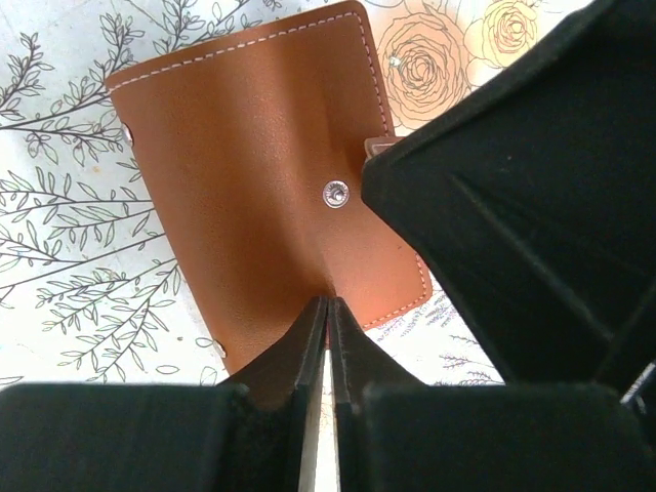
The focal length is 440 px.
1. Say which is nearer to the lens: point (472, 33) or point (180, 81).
point (180, 81)
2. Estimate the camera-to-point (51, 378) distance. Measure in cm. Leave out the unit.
14.3
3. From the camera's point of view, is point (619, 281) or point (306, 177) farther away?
point (306, 177)
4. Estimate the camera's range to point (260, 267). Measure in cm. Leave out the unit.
14.0
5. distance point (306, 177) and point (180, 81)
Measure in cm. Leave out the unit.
4.4
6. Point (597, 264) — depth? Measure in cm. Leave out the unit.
6.6
